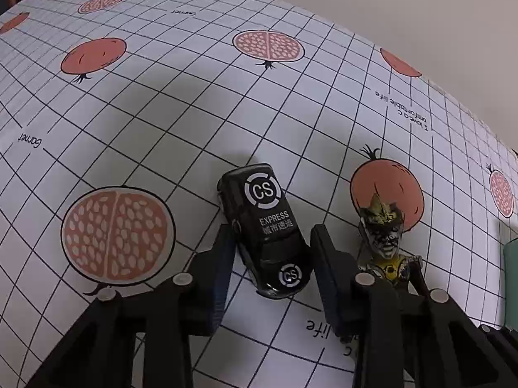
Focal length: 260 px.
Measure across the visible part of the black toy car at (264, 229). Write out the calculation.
Real size ≈ 6.9 cm
Opposite edges: (236, 168), (293, 293)
Size in pixels = √((293 - 236)² + (293 - 168)²) = 137 px
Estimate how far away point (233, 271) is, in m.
0.127
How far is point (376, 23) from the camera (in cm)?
28.2
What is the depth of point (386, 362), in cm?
4.4
